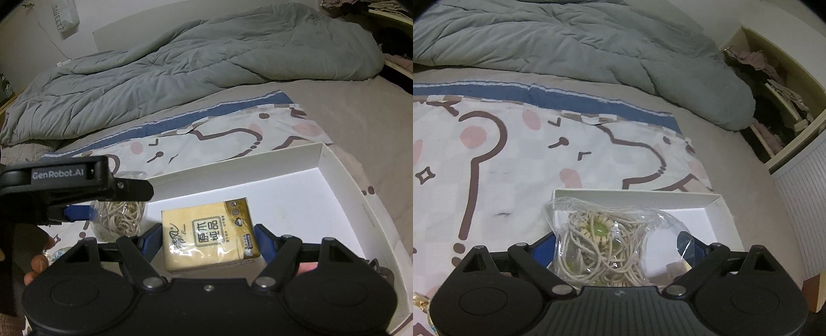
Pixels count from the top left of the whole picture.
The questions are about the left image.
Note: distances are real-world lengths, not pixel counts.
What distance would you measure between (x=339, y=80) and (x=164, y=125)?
672 mm

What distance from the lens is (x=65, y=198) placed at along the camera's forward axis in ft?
0.317

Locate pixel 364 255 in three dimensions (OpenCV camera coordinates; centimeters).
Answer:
(19.3, 9.6, 16.8)

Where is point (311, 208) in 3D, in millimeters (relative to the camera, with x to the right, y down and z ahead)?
(140, 40, 239)

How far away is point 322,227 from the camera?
0.214 metres

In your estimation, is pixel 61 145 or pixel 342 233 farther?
pixel 61 145

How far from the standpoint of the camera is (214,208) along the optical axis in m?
0.133

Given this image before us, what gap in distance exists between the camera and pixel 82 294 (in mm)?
41

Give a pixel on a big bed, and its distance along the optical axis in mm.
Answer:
(361, 108), 407 mm

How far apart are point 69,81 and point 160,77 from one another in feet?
1.623

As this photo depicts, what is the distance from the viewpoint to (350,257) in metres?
0.065

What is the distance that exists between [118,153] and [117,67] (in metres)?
0.567

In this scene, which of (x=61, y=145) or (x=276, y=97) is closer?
(x=276, y=97)

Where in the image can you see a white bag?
[65, 15]

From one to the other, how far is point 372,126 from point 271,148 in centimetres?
31.5

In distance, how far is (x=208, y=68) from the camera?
22.01 inches

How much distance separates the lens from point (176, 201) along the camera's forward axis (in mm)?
296

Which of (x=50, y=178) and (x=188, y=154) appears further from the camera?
(x=188, y=154)

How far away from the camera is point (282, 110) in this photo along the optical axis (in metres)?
0.401
